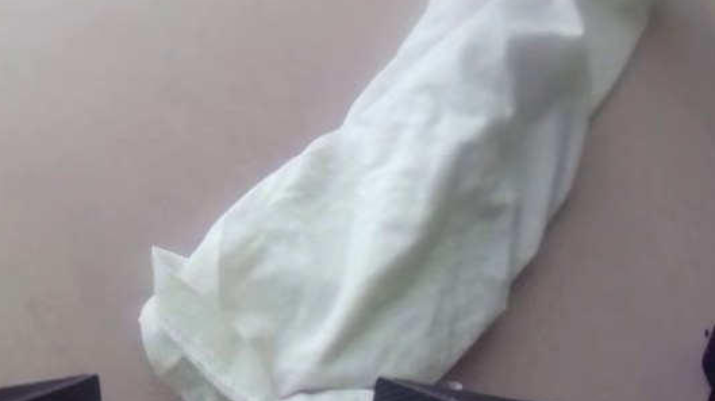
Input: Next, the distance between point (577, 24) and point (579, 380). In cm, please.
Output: 21.1
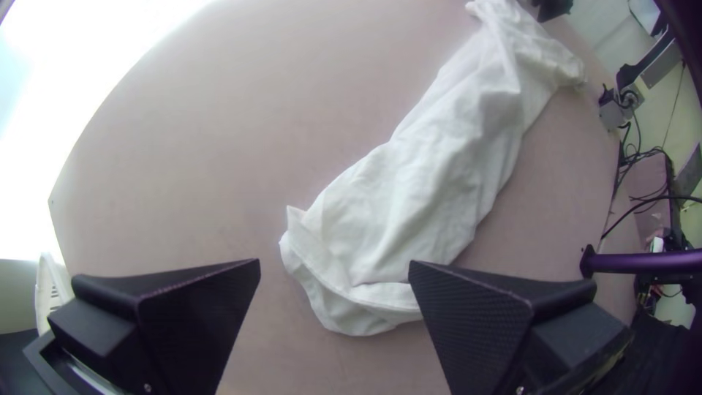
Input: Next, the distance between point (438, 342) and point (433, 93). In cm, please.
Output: 25.2
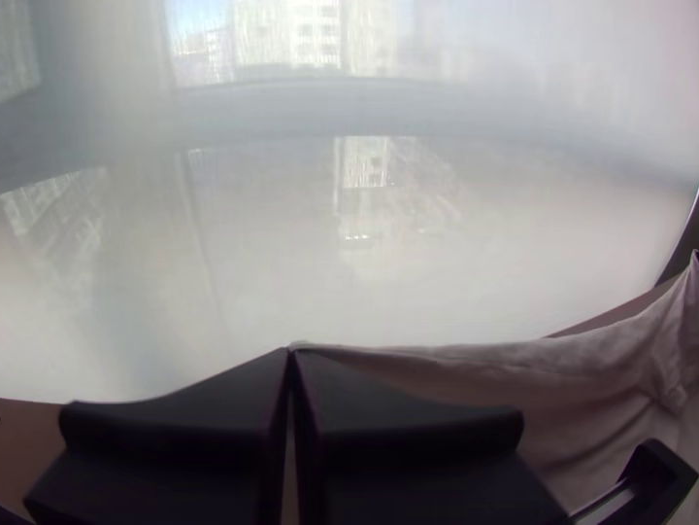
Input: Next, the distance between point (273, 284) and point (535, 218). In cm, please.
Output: 33.1
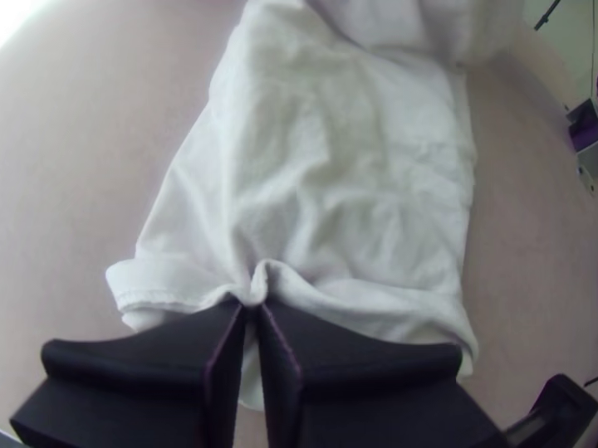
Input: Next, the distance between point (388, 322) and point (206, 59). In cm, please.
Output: 17.3
